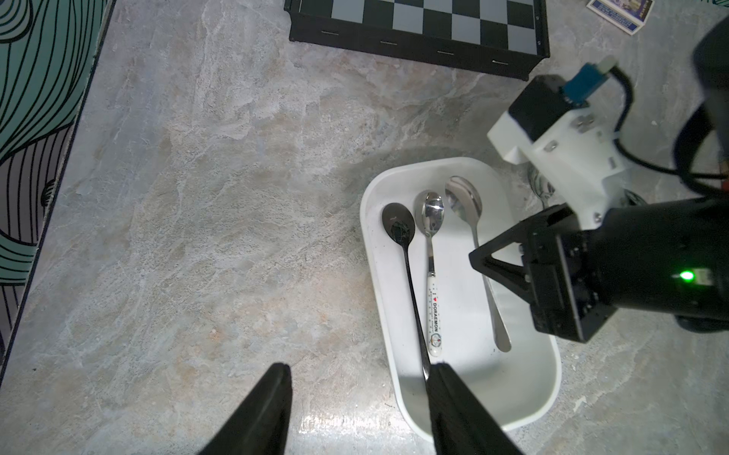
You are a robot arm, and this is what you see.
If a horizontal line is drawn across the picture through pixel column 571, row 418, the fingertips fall above it.
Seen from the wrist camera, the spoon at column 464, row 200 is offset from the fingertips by 12.2 cm to the right.
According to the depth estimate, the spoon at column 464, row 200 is 29.9 cm from the camera.
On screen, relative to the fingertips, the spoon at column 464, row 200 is higher.
